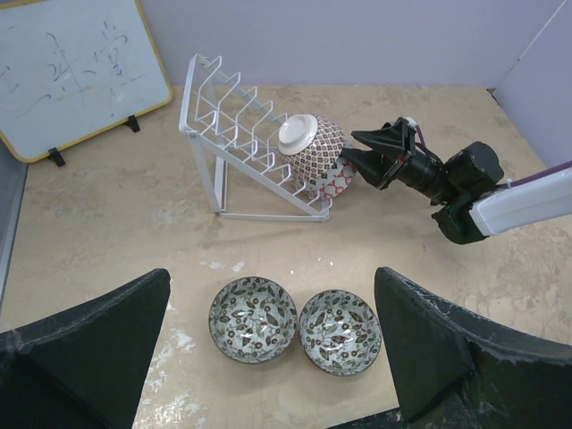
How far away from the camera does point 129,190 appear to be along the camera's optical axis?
23.49 inches

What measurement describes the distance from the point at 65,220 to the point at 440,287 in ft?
2.08

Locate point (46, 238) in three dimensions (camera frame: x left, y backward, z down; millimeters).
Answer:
(374, -527, 32)

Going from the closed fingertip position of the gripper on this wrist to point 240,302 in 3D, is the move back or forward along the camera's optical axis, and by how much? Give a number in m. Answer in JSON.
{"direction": "forward", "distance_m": 0.359}

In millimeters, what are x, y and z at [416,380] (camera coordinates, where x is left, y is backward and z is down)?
(-36, -100, 47)

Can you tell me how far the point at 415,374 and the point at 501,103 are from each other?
3.713 ft

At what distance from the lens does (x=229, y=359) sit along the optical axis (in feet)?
1.57

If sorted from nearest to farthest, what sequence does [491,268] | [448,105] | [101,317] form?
[101,317], [491,268], [448,105]

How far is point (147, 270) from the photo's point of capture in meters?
0.53

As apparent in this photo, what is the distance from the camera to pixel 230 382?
1.526 ft

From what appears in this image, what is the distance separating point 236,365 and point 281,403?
0.257ft

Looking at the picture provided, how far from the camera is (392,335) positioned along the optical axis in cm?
12.2

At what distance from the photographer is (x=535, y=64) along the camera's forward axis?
895 millimetres

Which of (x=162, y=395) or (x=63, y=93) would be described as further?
(x=63, y=93)

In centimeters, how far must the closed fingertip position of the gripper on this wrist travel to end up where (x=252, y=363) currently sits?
32.4

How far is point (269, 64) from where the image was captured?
2.578 ft

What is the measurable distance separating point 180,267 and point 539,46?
3.349 feet

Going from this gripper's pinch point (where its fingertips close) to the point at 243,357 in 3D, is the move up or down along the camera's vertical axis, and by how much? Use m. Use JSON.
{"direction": "down", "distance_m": 0.157}

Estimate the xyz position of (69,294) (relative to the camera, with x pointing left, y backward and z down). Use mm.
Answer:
(314, -489, 109)

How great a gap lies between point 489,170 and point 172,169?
0.52m

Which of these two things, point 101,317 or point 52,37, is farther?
point 52,37

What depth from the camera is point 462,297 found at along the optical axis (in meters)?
0.60

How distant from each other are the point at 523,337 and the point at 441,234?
0.64 meters

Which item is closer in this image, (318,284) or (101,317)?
(101,317)

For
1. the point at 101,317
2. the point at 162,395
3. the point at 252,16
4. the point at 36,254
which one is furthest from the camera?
the point at 252,16

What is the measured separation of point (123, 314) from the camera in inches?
4.28

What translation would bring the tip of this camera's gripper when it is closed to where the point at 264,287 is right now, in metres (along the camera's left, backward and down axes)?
(0.030, -0.353, 0.076)
